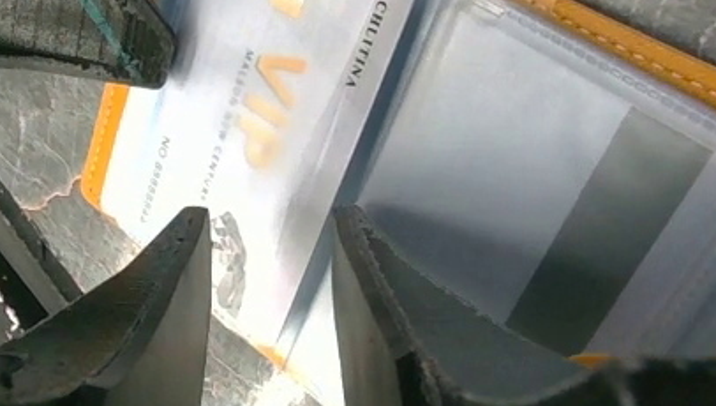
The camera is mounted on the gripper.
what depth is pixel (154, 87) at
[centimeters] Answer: 16.8 centimeters
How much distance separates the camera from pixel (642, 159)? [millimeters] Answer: 121 millimeters
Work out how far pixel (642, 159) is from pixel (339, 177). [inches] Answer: 2.3 inches
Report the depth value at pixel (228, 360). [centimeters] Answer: 19.8 centimeters
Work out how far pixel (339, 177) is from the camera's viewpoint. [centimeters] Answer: 15.4 centimeters
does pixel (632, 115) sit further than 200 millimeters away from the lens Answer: No
